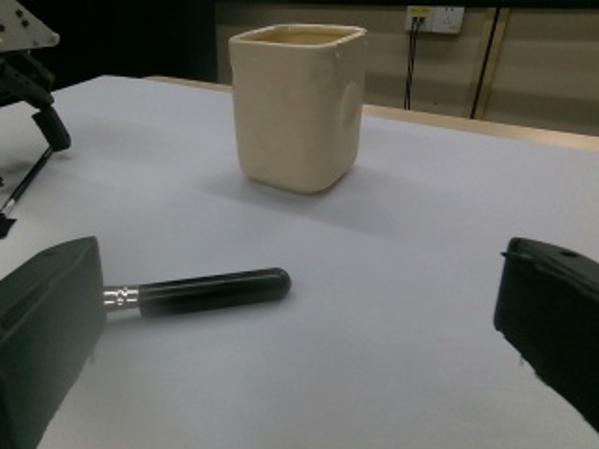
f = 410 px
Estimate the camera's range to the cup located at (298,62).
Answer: Around 25.3 cm.
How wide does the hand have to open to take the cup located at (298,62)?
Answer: Around 9.4 cm across.
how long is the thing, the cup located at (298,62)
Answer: Maybe 13.5 cm.
